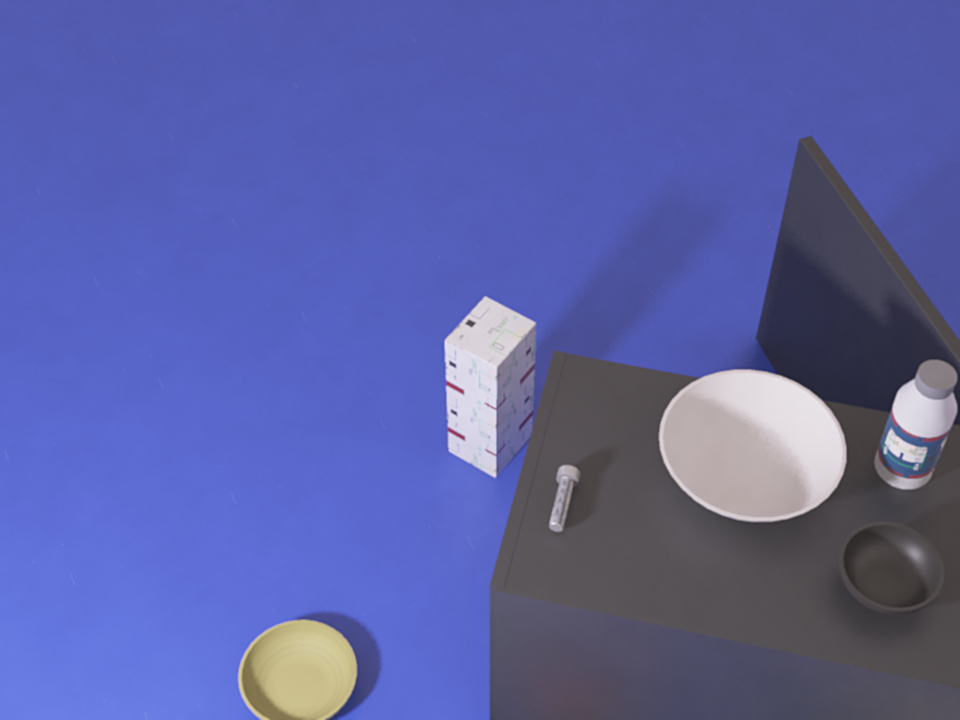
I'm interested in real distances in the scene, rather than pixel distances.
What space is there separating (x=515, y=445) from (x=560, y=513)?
0.436 m

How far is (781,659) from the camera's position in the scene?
45.86 inches

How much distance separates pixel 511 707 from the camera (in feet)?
4.408

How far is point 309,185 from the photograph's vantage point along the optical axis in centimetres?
193.5

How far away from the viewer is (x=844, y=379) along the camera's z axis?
1567 mm

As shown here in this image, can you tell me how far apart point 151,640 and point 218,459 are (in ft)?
0.752

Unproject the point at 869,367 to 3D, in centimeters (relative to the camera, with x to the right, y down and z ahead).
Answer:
(39.3, 0.8, 150.5)

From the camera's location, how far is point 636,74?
2069mm

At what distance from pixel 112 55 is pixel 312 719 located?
1.070m

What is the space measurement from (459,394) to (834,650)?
1.789 ft

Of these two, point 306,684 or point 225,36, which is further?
point 225,36

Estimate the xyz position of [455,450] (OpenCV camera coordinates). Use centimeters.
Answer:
(-2.7, 10.1, 165.9)

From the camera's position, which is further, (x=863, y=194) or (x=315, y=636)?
(x=863, y=194)

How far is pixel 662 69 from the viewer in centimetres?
207.6

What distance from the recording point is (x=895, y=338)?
143.6 cm

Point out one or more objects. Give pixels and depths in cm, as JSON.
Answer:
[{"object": "bowl", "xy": [297, 672], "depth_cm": 149.5}, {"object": "box", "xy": [490, 385], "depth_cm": 152.3}]

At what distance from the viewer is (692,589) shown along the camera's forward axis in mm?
1189

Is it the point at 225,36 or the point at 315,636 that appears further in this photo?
the point at 225,36
